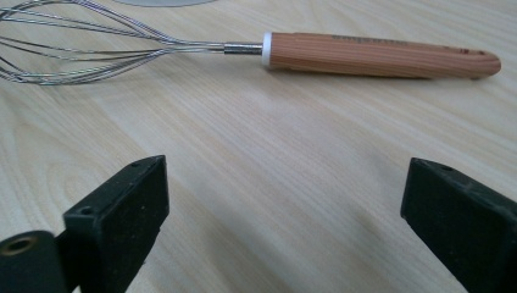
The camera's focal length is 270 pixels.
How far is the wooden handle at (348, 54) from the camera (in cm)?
14.0
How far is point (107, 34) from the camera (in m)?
0.18
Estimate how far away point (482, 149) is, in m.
0.12
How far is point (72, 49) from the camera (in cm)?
17.4
